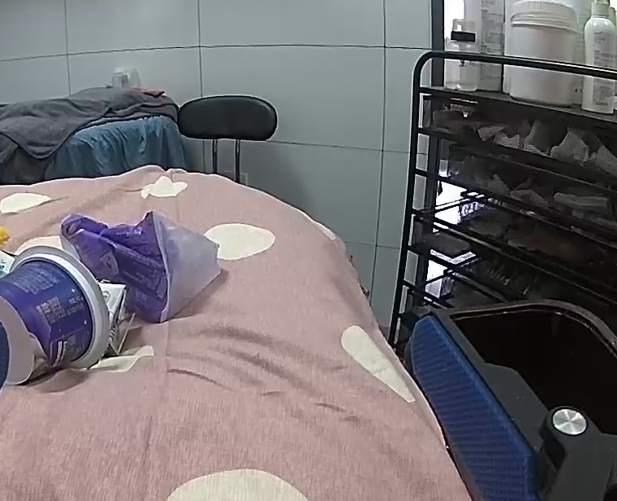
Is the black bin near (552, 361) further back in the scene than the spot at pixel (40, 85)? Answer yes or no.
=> no
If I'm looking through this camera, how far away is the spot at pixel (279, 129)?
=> It's 1.513 m away.
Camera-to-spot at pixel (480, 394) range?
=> I'd say 0.093 m.
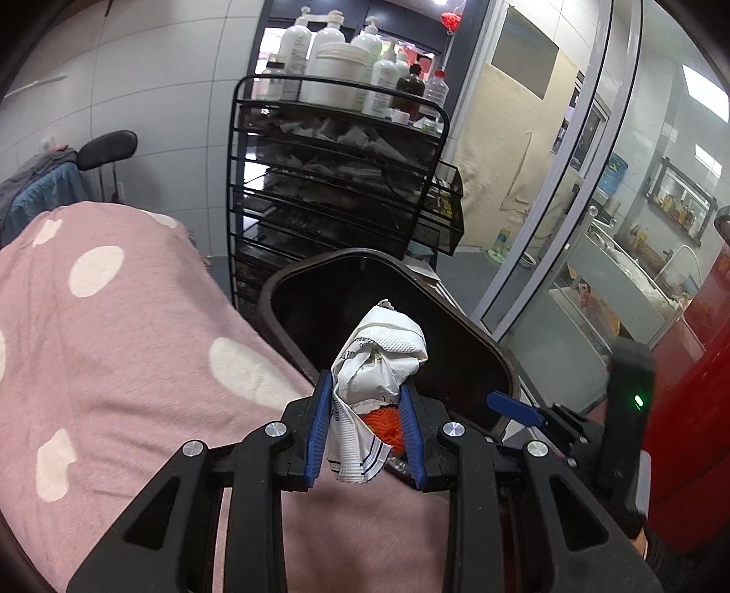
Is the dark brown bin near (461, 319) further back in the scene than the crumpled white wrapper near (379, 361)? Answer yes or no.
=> yes
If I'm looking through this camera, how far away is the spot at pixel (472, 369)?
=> It's 0.345 m away.
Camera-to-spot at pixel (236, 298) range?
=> I'd say 0.863 m.
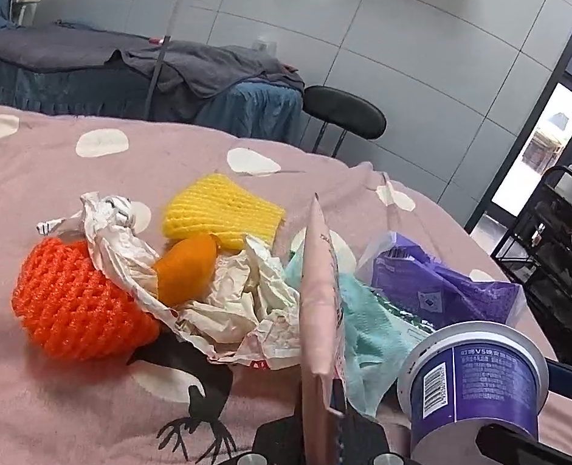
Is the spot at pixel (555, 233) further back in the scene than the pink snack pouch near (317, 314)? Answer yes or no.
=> yes
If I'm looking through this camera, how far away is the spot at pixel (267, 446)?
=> It's 0.078 m away.
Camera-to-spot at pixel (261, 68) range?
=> I'd say 1.066 m.
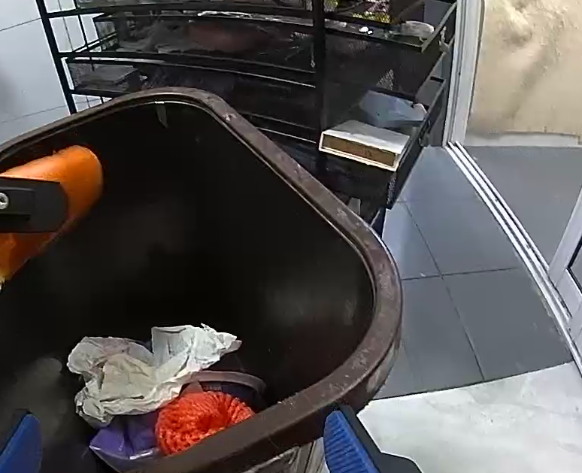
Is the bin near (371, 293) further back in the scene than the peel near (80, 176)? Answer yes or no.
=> yes
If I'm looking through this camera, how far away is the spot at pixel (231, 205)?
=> It's 0.347 m away.
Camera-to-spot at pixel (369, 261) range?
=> I'd say 0.207 m.
